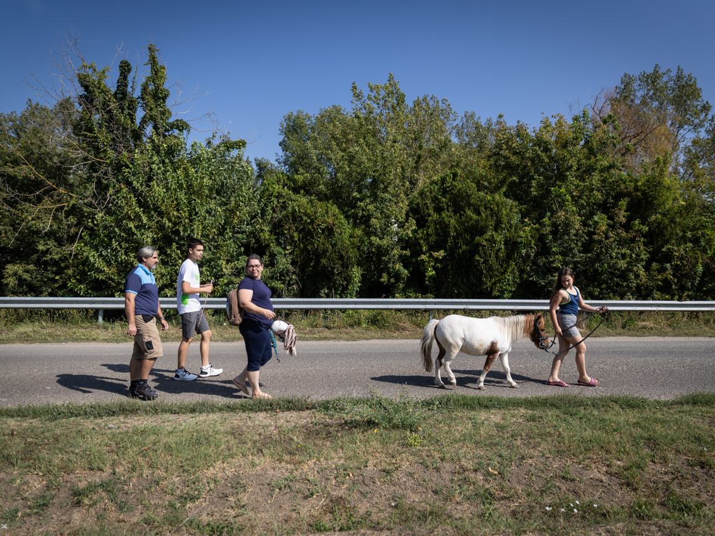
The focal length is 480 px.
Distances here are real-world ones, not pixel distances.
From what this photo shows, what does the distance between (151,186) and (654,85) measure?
3576cm

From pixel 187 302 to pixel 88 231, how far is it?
894 centimetres

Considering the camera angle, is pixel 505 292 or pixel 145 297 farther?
pixel 505 292

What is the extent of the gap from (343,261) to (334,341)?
399cm

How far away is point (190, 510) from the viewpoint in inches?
144

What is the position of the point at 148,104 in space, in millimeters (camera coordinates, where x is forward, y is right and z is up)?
(14528, -6231, 4887)

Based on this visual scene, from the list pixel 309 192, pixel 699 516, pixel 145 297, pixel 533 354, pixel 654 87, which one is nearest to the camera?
pixel 699 516

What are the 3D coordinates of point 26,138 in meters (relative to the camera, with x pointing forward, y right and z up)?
(17.71, -11.97, 4.69)

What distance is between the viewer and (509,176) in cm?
1890

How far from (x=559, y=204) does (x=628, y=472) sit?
1322 centimetres

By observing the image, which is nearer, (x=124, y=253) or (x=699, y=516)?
(x=699, y=516)

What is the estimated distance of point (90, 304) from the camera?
11489 millimetres

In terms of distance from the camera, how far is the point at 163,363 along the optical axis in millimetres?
8191

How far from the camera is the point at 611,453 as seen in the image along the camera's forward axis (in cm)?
442

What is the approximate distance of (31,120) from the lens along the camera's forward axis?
2008 centimetres

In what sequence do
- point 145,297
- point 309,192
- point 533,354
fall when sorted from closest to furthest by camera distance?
1. point 145,297
2. point 533,354
3. point 309,192

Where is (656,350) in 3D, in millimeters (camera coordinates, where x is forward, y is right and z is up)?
(9680, 6133, -1704)

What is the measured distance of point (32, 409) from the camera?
548 cm

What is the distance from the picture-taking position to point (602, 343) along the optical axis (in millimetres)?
10420

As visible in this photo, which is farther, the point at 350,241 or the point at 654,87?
the point at 654,87

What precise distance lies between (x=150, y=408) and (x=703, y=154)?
3865cm

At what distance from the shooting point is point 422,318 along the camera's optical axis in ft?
42.0

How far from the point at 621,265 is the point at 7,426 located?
1586 cm
